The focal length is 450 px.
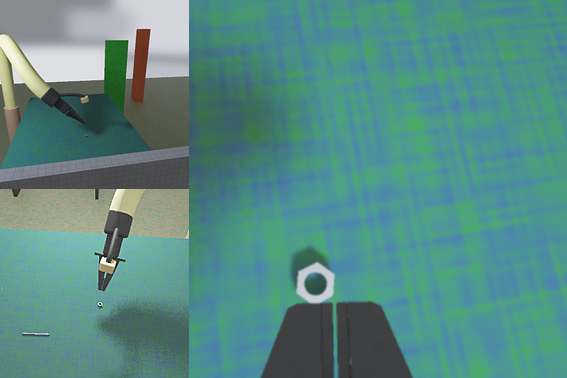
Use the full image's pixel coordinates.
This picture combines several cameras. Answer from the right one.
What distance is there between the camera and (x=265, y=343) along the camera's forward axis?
160 mm

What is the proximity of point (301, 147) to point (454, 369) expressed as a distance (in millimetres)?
101

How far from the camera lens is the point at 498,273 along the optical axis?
18.4 centimetres

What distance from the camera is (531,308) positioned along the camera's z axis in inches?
7.22

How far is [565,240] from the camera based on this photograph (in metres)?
0.193

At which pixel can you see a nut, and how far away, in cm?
(326,288), 16.1 cm

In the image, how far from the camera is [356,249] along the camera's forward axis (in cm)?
17.3

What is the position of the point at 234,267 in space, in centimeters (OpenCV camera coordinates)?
(-5.3, 2.9, 16.2)

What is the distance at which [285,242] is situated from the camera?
6.62 inches

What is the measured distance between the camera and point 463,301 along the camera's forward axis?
178mm

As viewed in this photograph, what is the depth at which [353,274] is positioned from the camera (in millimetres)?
171

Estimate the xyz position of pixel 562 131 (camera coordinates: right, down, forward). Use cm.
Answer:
(8.0, -2.6, 20.3)
